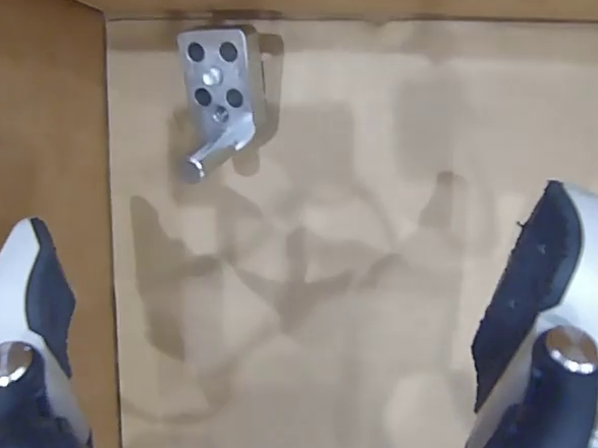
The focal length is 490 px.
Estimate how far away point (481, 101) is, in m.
0.164
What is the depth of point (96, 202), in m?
0.179
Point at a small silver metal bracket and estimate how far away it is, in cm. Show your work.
Pixel: (219, 59)
Endpoints: (219, 27), (223, 159)
Size in pixels = sqrt((223 - 219)^2 + (159 - 27)^2) = 132 px
True size ≈ 4.2 cm
Depth = focal length * true size / size in pixels = 490 * 4.2 / 132 = 15.6 cm
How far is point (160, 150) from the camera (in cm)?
18.3
